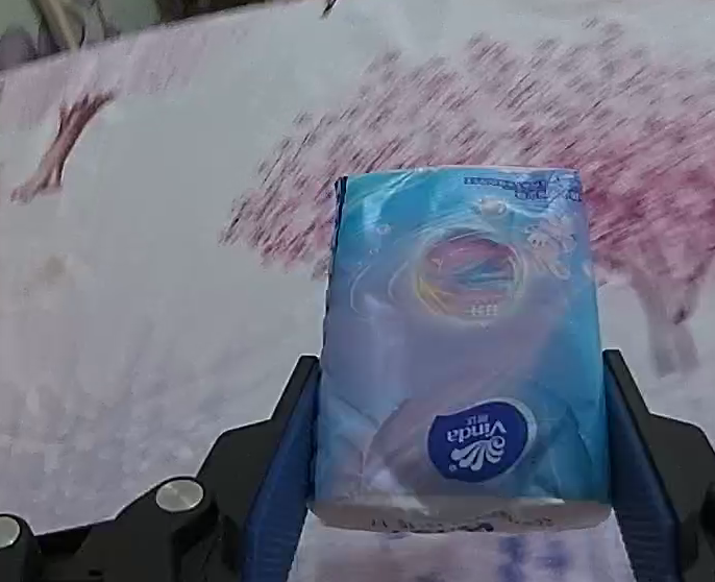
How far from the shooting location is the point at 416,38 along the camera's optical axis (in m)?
0.339

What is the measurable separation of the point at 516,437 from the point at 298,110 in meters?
0.251

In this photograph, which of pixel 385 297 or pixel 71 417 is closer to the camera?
pixel 385 297

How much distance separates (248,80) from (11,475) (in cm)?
24.1

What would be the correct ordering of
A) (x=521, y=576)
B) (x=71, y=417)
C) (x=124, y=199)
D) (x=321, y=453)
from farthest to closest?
(x=124, y=199)
(x=71, y=417)
(x=521, y=576)
(x=321, y=453)

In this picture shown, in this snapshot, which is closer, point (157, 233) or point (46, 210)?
point (157, 233)

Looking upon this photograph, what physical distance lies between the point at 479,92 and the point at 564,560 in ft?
0.714

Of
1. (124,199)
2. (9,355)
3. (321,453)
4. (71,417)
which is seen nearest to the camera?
(321,453)

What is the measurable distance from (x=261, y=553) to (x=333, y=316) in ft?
0.160

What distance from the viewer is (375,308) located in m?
0.114

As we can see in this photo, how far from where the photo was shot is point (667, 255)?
20.8 centimetres

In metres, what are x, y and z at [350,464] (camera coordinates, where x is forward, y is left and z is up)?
(0.100, 0.002, -0.028)

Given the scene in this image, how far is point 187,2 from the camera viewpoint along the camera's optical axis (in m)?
2.174

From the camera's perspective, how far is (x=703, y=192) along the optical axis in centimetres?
22.1

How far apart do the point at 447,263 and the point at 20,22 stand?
1642 millimetres

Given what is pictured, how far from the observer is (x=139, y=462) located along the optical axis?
0.667 ft

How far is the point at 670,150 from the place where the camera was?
240mm

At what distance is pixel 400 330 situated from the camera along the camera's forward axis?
0.362ft

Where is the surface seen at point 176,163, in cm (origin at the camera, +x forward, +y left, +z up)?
(30.8, 9.1, 6.1)

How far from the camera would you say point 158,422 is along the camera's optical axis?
0.212 m

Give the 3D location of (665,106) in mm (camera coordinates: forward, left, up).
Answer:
(259, -138, 82)

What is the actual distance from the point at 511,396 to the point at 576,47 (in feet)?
0.863

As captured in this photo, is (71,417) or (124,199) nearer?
(71,417)
